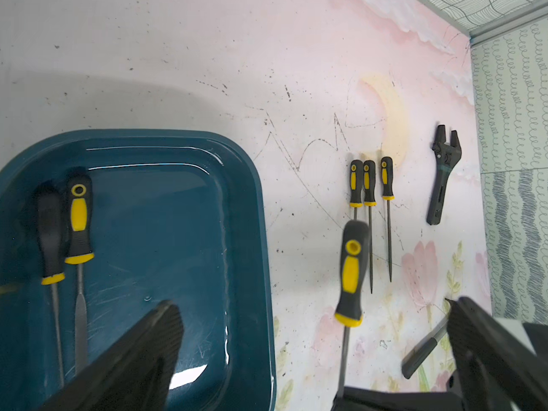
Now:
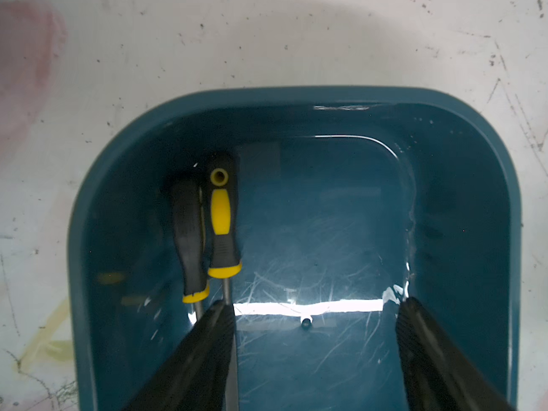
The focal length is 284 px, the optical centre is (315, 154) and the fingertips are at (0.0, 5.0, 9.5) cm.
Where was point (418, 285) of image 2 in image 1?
[229, 255]
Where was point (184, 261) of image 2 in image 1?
[45, 252]
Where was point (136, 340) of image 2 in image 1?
[1, 320]
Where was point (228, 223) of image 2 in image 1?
[84, 222]
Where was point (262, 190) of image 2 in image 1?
[113, 202]
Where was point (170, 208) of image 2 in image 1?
[35, 214]
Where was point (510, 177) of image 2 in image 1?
[254, 174]
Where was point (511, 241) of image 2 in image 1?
[259, 215]
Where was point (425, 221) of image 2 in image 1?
[230, 213]
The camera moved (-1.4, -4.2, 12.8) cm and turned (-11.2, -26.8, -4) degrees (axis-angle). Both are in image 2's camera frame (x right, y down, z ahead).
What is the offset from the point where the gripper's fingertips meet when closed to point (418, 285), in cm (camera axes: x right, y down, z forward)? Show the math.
In image 1: (229, 255)
Lens distortion: small
Without the rotation = (229, 255) rotated by (11.2, 26.8, 4) degrees = (361, 192)
Parallax in y = 192 - 285 = -93 px
Pixels from centre = 192 - 154 = 38 px
Depth = (focal length × move down - pixels from centre × move ahead) / parallax = (284 × (-4.2) - 38 × 12.8) / (-93) = (-1192.8 - 486.4) / (-93) = -1679.2 / (-93) = 18.1 cm
Right of the camera ≈ 6.6 cm
Down from the camera ≈ 7.8 cm
Offset = (right, down, depth) - fingertips = (6.6, 7.8, 18.1) - (0.0, 5.0, 9.5) = (6.6, 2.8, 8.6) cm
Is that point where the fingertips would close? no
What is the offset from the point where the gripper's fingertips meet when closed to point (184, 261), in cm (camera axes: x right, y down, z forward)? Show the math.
In image 1: (45, 252)
Lens distortion: small
Without the rotation = (45, 252) rotated by (11.2, 26.8, 4) degrees = (232, 167)
Parallax in y = 167 - 261 = -94 px
Pixels from centre = 167 - 154 = 13 px
Depth = (focal length × move down - pixels from centre × move ahead) / parallax = (284 × (-4.2) - 13 × 12.8) / (-94) = (-1192.8 - 166.4) / (-94) = -1359.2 / (-94) = 14.5 cm
Right of the camera ≈ -6.7 cm
Down from the camera ≈ 5.1 cm
Offset = (right, down, depth) - fingertips = (-6.7, 5.1, 14.5) - (0.0, 5.0, 9.5) = (-6.7, 0.1, 5.0) cm
Is that point where the fingertips would close? no
